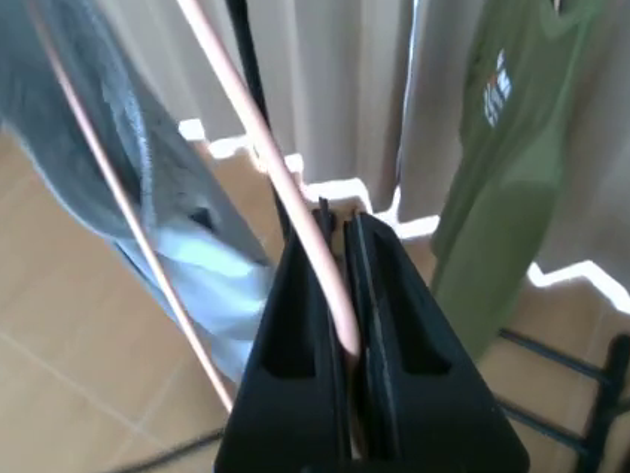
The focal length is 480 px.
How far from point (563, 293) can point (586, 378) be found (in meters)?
0.18

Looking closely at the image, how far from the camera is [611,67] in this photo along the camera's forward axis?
683mm

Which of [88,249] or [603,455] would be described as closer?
[603,455]

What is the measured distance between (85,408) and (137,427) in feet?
0.47

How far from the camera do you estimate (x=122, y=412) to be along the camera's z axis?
1092mm

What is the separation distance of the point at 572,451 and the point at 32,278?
1.34m

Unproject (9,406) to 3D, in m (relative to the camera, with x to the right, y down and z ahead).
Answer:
(-0.732, 0.407, 1.122)

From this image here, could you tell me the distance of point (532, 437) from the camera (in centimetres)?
97.7

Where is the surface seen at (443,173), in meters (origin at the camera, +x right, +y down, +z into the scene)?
(0.272, -0.134, 1.047)

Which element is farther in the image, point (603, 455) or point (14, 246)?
point (14, 246)

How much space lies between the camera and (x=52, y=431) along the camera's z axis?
1080 mm

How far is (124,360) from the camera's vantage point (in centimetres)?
114.8

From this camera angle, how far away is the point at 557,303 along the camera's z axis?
107.3cm

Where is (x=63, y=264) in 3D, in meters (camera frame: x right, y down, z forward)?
(-0.672, 0.075, 1.265)

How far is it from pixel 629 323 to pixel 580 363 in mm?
155

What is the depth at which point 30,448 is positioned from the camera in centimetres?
106.3

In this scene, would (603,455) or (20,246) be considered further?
(20,246)

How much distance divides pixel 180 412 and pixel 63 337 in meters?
0.37

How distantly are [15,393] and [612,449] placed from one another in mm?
1316

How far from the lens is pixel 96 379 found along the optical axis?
1.13 meters

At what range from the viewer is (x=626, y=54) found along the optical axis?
2.158 feet
